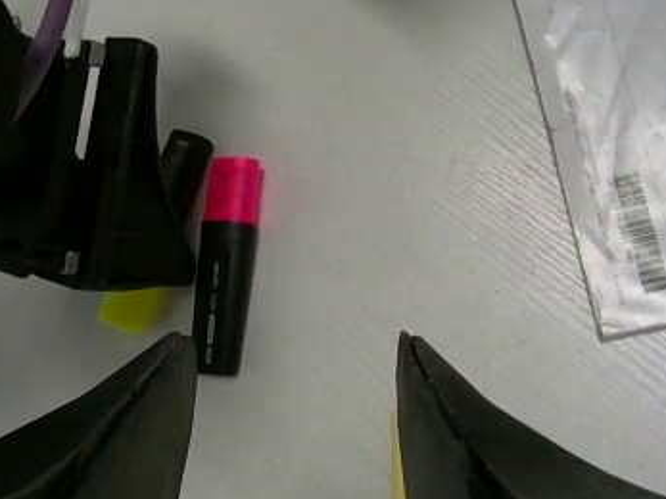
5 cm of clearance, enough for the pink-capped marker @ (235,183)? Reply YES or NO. YES
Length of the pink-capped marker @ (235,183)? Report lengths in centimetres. 10.3
